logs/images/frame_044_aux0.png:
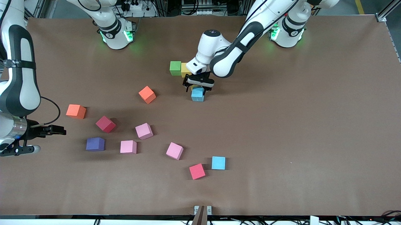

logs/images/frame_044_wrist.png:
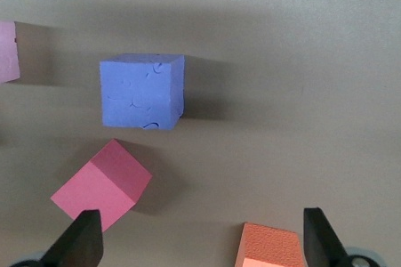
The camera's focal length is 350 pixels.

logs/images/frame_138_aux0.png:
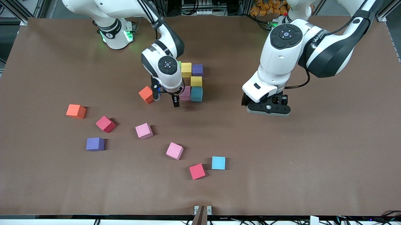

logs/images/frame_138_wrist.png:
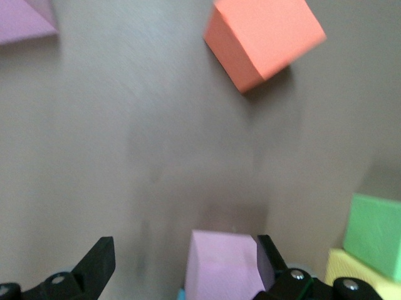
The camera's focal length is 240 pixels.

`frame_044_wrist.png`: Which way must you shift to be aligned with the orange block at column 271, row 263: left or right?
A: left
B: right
B

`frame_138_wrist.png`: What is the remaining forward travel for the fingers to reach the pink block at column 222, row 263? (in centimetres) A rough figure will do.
1 centimeter

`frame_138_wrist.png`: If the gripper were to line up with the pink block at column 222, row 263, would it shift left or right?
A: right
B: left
A

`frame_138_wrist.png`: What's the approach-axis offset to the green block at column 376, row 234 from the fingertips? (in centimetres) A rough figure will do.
5 centimeters

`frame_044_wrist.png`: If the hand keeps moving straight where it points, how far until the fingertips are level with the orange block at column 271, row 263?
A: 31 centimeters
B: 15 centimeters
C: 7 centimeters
B

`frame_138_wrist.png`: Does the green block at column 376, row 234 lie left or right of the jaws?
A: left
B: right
B

